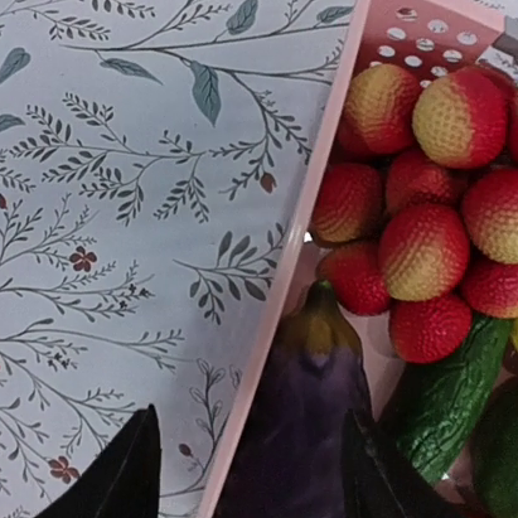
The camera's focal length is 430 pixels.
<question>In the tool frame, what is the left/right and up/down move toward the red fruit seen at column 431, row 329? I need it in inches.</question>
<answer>3.0 in to the right, then 1.1 in down</answer>
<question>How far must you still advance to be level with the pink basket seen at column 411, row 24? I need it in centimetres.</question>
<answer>12.5 cm</answer>
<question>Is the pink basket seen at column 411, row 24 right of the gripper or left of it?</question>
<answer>Right</answer>
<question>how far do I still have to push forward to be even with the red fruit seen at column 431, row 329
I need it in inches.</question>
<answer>2.6 in</answer>
